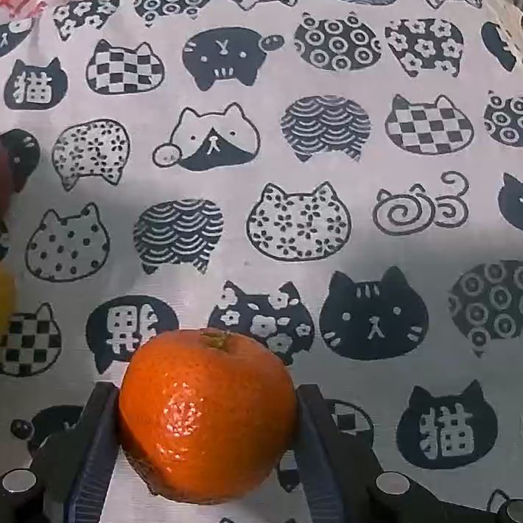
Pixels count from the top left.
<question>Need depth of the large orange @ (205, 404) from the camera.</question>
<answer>That's 0.097 meters.</answer>
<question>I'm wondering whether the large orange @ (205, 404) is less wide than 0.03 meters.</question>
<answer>no</answer>
